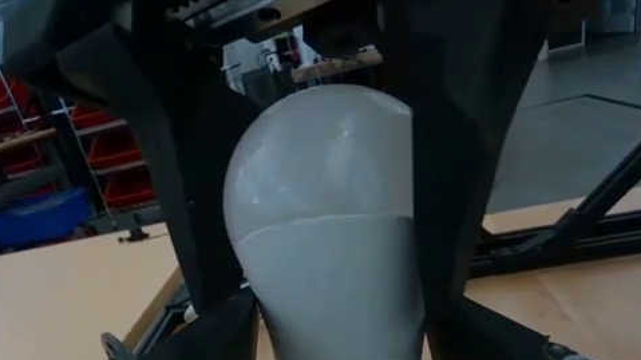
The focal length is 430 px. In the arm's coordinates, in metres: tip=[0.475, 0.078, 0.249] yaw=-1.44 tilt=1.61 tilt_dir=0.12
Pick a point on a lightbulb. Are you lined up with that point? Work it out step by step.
Lightbulb: pixel (323, 257)
Going straight down, the gripper lands at: (345, 309)
Gap right in the picture ≈ -0.001 m
Gap up in the picture ≈ -0.019 m, after correcting for the viewing angle (in raw pixels, the point is above the landing spot)
Picture right, in the arm's axes = (cos(yaw), sin(yaw)) = (cos(-1.44), sin(-1.44)) = (0.130, -0.991)
Picture up, in the arm's axes = (-sin(yaw), cos(yaw)) = (0.991, 0.130)
Move = gap right × picture right + gap up × picture up = -0.001 × (0.130, -0.991) + (-0.019) × (0.991, 0.130) = (-0.019, -0.001) m
Target = tip + move = (0.475, 0.078) + (-0.019, -0.001) = (0.456, 0.077) m
Distance to move = √((-0.019)² + (-0.001)²) = 0.019 m
Lined up (within 0.02 m)? 0.019 < 0.02, so yes
